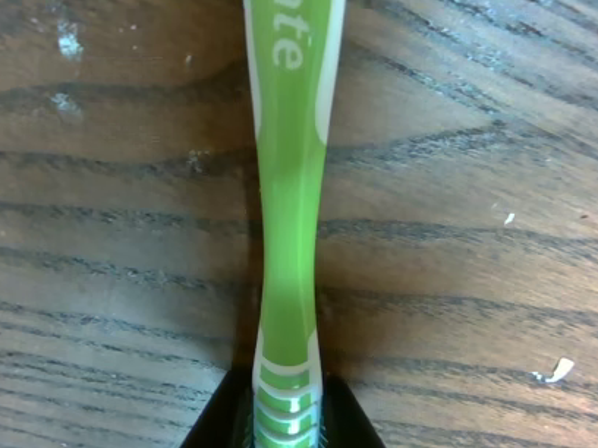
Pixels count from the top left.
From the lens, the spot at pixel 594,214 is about 8.4 centimetres away.
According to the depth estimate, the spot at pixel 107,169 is 7.9 centimetres from the camera.
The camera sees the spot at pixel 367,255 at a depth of 8.6 centimetres.
